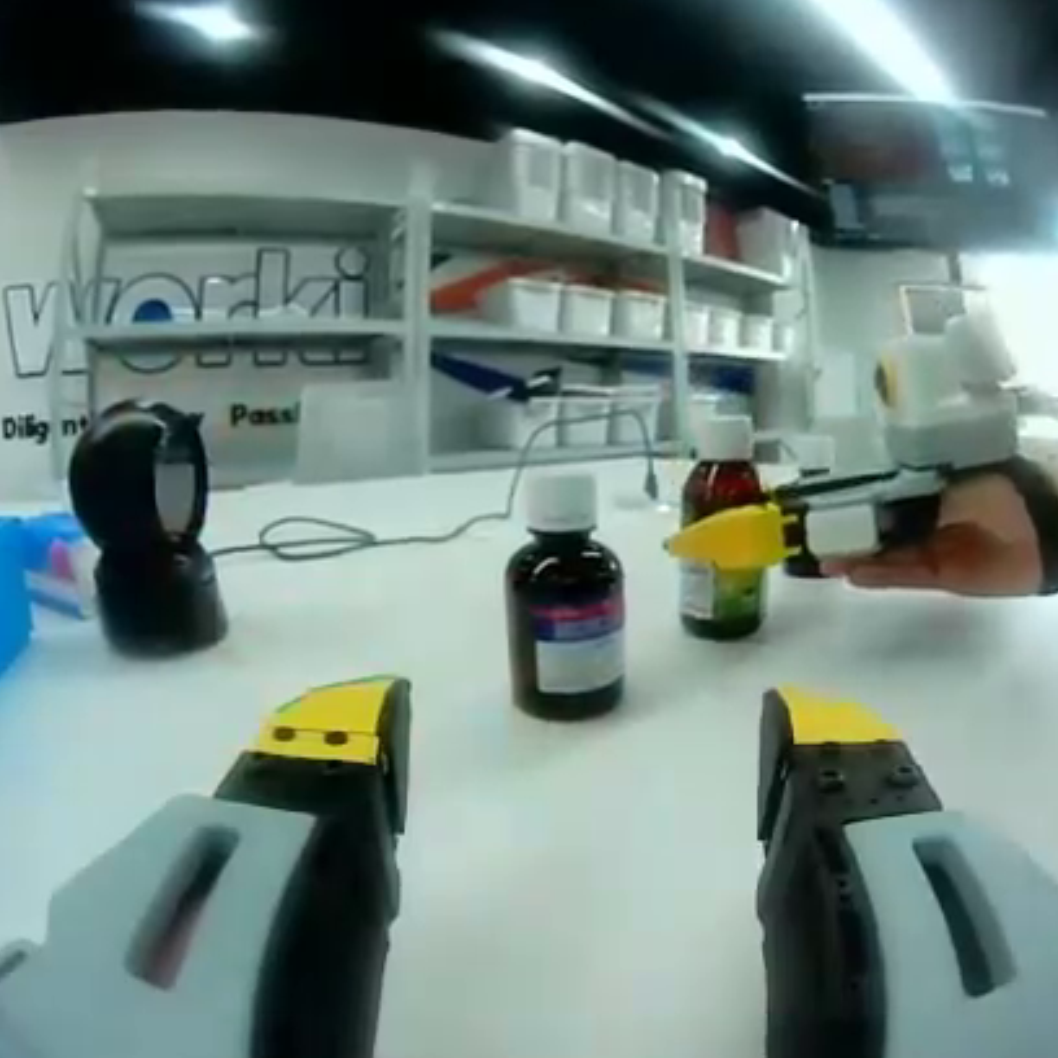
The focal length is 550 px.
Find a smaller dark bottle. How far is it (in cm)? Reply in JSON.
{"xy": [564, 579], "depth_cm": 21.6}
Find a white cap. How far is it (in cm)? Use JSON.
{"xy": [558, 499], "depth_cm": 22.5}
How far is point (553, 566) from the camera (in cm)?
21.9
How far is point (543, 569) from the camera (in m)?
0.22
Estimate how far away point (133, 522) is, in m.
0.24
